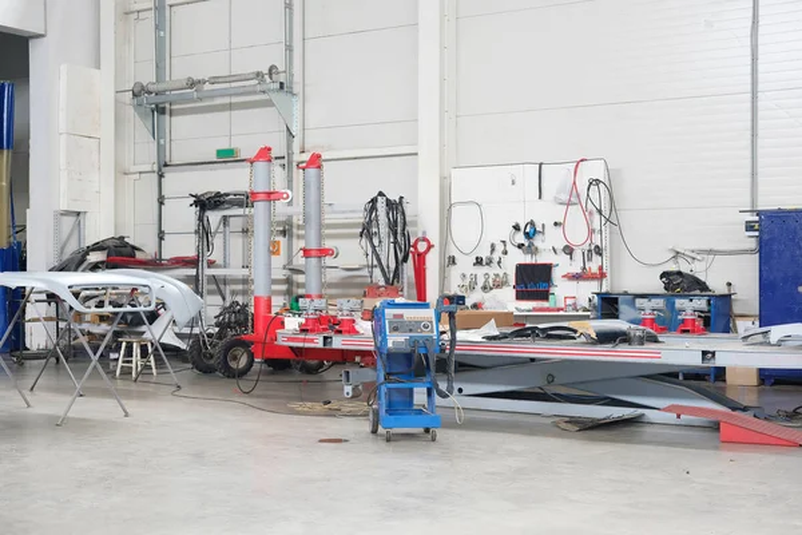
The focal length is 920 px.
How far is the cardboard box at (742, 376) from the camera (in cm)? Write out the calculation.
Edges: (725, 376), (759, 377)
Actual span ≈ 31.0 cm
Span in the image = √((759 - 725)² + (377 - 376)²) = 34 px
Depth = focal length · actual span / span in the image = 920 · 31.0 / 34 = 838.8 cm
